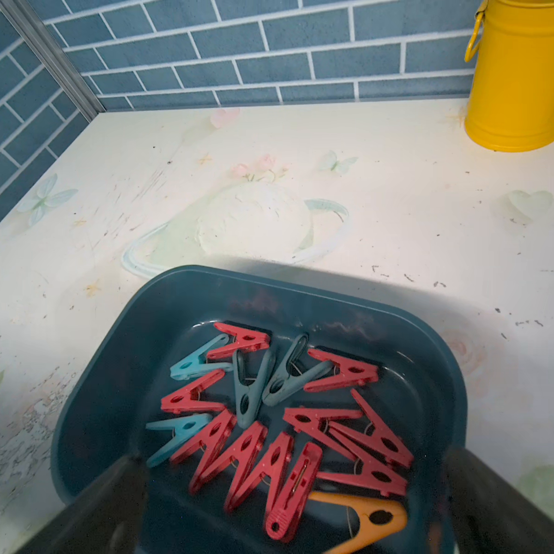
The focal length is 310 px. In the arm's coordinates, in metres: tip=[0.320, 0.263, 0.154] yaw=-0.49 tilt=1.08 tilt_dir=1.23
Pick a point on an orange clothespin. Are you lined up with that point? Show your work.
Orange clothespin: at (382, 514)
Going straight down, the gripper lands at: (343, 491)
Error right in the image ≈ 0.023 m
Error up in the image ≈ -0.011 m
Image right, in the arm's axes = (cos(yaw), sin(yaw)) = (cos(-0.49), sin(-0.49)) = (0.882, -0.471)
Image up, in the arm's axes = (-sin(yaw), cos(yaw)) = (0.471, 0.882)
Move = error right * image right + error up * image up = 0.023 * (0.882, -0.471) + (-0.011) * (0.471, 0.882) = (0.015, -0.021) m
Target = tip + move = (0.320, 0.263) + (0.015, -0.021) = (0.335, 0.242) m
Length of the move = sqrt(0.015^2 + (-0.021)^2) = 0.026 m
Lined up (within 0.02 m)? 0.026 >= 0.02, so no
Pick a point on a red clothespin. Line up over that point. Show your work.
Red clothespin: at (357, 372)
Going straight down, the gripper lands at: (343, 491)
Error right in the image ≈ 0.018 m
Error up in the image ≈ 0.075 m
Image right, in the arm's axes = (cos(yaw), sin(yaw)) = (cos(-0.49), sin(-0.49)) = (0.882, -0.471)
Image up, in the arm's axes = (-sin(yaw), cos(yaw)) = (0.471, 0.882)
Move = error right * image right + error up * image up = 0.018 * (0.882, -0.471) + 0.075 * (0.471, 0.882) = (0.051, 0.058) m
Target = tip + move = (0.320, 0.263) + (0.051, 0.058) = (0.371, 0.321) m
Length of the move = sqrt(0.051^2 + 0.058^2) = 0.077 m
Already lined up (within 0.02 m)? 0.077 >= 0.02, so no
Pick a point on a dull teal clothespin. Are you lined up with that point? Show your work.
Dull teal clothespin: at (185, 425)
Going straight down, the gripper lands at: (343, 491)
Error right in the image ≈ -0.122 m
Error up in the image ≈ 0.042 m
Image right, in the arm's axes = (cos(yaw), sin(yaw)) = (cos(-0.49), sin(-0.49)) = (0.882, -0.471)
Image up, in the arm's axes = (-sin(yaw), cos(yaw)) = (0.471, 0.882)
Move = error right * image right + error up * image up = -0.122 * (0.882, -0.471) + 0.042 * (0.471, 0.882) = (-0.088, 0.095) m
Target = tip + move = (0.320, 0.263) + (-0.088, 0.095) = (0.232, 0.358) m
Length of the move = sqrt((-0.088)^2 + 0.095^2) = 0.129 m
Lined up (within 0.02 m)? 0.129 >= 0.02, so no
